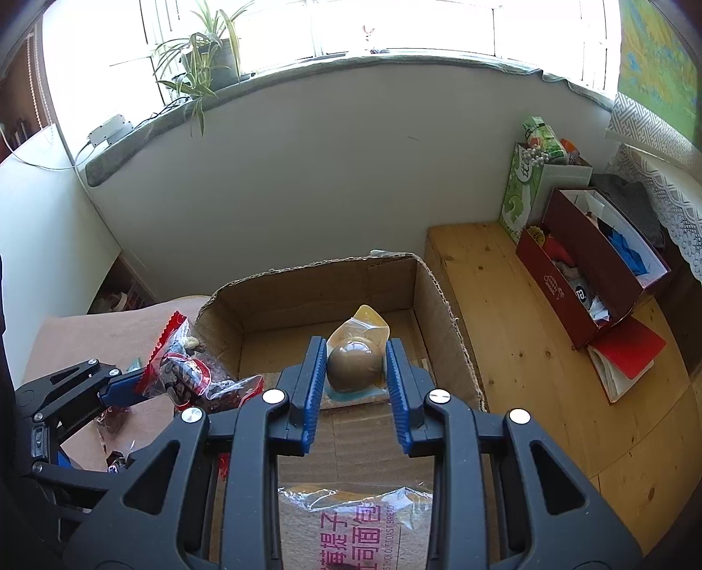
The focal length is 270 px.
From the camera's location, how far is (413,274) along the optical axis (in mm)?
197

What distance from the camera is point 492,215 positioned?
26.62 inches

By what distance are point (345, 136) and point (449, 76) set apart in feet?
0.85

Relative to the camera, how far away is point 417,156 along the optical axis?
54.9 centimetres

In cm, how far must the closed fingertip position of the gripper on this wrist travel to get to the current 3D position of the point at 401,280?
8.8

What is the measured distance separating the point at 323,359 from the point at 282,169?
538 mm

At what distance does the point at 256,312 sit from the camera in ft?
0.72

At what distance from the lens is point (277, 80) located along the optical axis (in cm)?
40.3

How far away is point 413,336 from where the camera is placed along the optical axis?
20.7 centimetres

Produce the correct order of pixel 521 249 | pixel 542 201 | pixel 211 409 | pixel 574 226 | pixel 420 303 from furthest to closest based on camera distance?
1. pixel 521 249
2. pixel 542 201
3. pixel 574 226
4. pixel 420 303
5. pixel 211 409

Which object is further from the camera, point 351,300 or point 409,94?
point 409,94

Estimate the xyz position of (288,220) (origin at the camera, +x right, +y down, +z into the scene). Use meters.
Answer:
(-0.159, -0.140, 0.649)

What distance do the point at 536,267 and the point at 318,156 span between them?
0.55 m

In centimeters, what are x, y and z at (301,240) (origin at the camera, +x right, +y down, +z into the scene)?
(-13.3, -9.7, 69.8)

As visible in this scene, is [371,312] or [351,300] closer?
[371,312]

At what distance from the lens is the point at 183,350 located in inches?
4.61

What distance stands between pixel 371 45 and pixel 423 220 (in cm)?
82.2

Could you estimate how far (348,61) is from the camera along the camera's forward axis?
38.8cm

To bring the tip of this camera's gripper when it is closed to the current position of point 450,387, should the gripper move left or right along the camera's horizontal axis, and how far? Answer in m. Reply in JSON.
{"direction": "right", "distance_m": 0.060}

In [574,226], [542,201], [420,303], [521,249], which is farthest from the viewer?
[521,249]

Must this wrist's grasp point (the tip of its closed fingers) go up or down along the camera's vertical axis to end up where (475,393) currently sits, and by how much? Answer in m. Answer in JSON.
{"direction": "down", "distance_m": 0.023}

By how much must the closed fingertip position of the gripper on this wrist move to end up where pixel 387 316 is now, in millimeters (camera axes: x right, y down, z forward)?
(28, -3, 98)

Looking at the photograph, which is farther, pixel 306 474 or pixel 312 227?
pixel 312 227

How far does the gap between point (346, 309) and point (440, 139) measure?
1.581 ft

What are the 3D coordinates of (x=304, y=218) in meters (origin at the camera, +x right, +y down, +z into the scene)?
(-0.117, -0.144, 0.648)

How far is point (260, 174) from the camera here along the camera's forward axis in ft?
1.81

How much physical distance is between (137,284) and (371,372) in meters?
1.02
